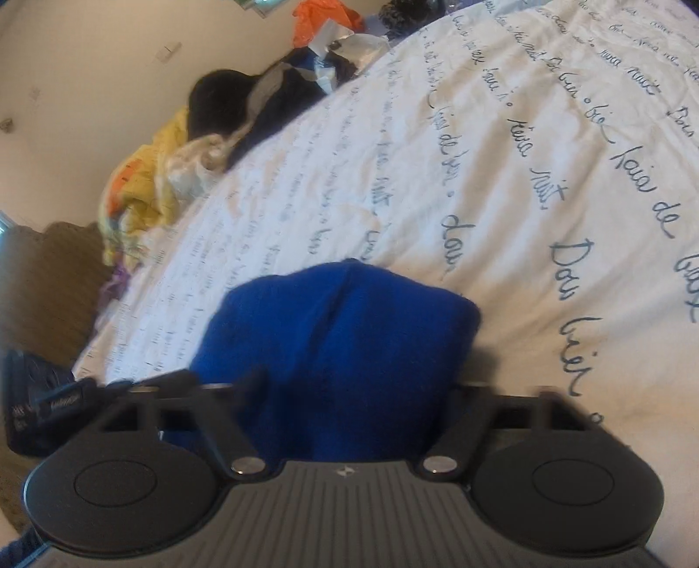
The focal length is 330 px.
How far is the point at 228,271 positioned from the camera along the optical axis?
38.7 centimetres

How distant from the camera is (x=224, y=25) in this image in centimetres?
143.9

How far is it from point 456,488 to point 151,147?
4.066 ft

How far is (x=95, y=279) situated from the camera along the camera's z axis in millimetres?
1459

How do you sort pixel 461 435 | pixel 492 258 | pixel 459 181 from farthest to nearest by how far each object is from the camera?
pixel 459 181, pixel 492 258, pixel 461 435

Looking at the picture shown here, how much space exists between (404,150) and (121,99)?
7.534 feet

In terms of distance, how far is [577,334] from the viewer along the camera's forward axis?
11.6 centimetres

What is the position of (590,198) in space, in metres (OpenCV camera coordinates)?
(0.136, -0.052, 0.138)

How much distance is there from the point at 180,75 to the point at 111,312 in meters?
1.61

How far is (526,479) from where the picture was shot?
47 mm

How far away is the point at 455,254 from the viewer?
0.600 feet

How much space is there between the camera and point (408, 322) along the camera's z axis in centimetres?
13.0

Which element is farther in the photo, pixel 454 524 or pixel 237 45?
pixel 237 45

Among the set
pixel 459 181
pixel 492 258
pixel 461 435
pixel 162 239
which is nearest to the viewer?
pixel 461 435

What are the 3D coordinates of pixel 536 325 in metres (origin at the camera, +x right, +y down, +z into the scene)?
(0.087, 0.015, 0.131)

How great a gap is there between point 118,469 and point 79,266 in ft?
6.57

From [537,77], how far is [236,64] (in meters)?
2.10

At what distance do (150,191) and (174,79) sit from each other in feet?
4.44

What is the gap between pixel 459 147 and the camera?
0.23 meters

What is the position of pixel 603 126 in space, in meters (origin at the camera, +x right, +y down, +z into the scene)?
(0.175, -0.113, 0.148)

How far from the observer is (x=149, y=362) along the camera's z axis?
42.6cm

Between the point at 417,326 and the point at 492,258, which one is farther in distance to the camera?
the point at 492,258
